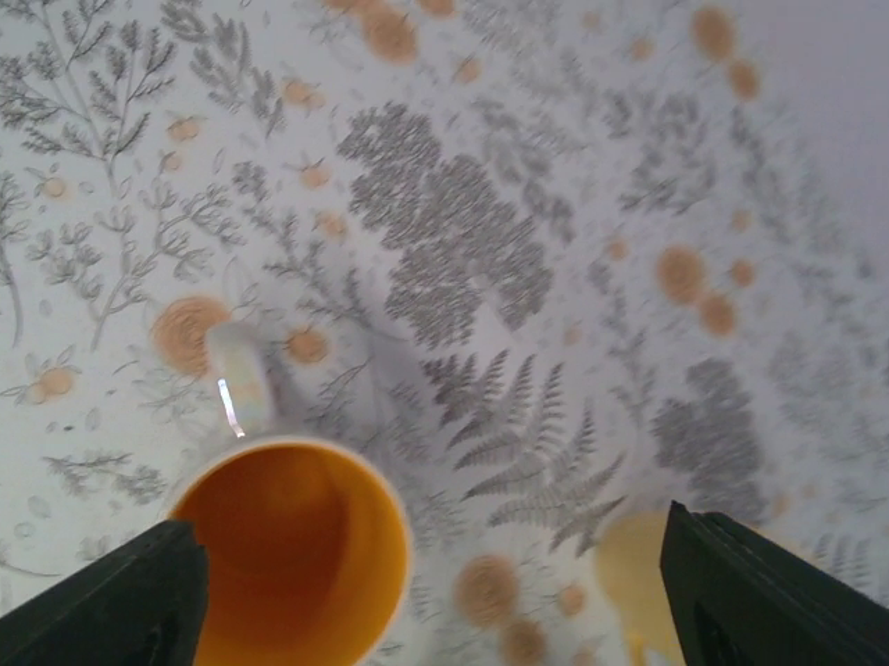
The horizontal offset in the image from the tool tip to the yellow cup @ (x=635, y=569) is 102 millimeters to the right.
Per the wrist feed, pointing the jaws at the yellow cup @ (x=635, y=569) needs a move down.
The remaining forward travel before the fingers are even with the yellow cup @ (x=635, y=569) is 168 millimeters.
